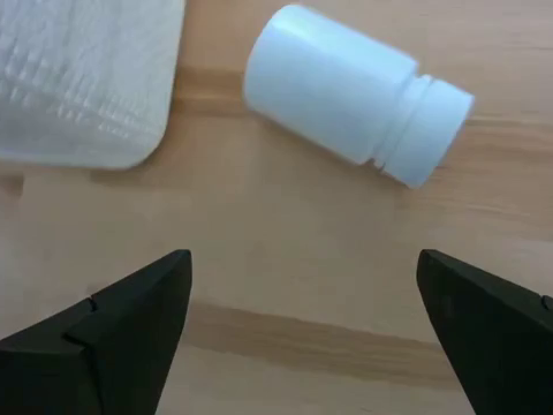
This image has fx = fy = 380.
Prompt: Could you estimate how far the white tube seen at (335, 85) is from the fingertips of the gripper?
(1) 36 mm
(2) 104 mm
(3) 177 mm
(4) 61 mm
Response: 4

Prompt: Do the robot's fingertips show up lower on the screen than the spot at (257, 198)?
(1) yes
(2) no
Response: 1

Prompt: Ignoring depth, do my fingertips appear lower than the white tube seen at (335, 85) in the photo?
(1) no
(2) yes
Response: 2

